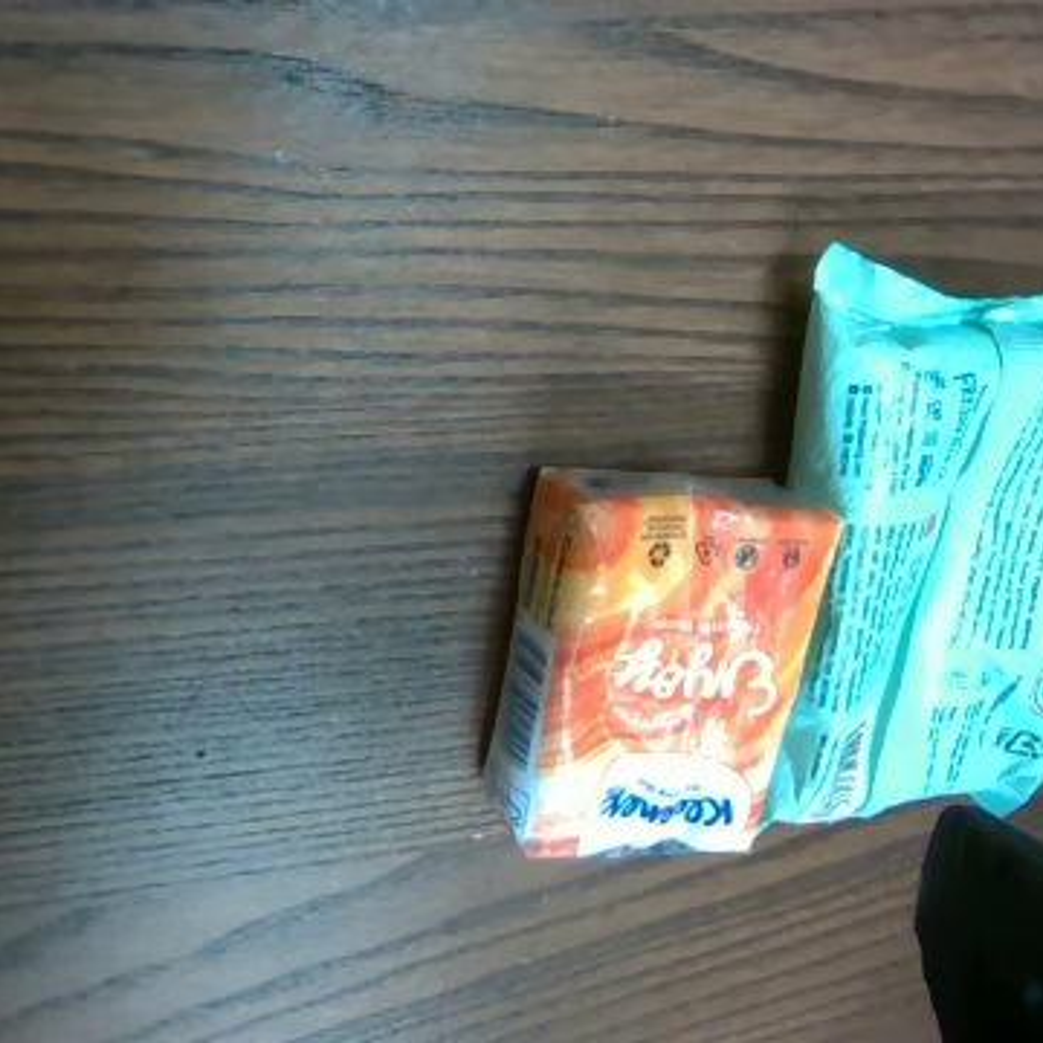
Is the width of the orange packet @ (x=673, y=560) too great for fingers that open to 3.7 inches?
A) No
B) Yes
A) No
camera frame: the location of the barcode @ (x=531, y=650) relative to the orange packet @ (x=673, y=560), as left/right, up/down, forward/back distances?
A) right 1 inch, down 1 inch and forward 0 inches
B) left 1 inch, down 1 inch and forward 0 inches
B) left 1 inch, down 1 inch and forward 0 inches
